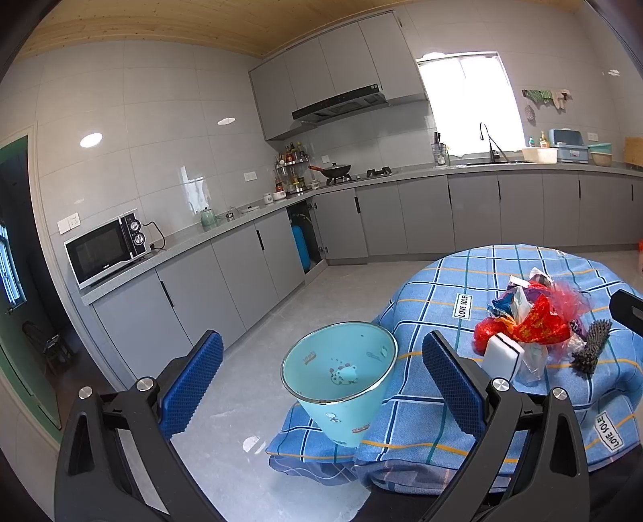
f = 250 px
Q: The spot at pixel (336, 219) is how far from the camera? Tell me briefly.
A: Looks like 2.36 m.
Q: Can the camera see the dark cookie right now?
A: No.
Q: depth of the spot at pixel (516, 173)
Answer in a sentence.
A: Its depth is about 1.44 m.
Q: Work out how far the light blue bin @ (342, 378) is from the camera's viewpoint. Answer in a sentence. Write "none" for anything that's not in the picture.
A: I'd say 0.58 m.
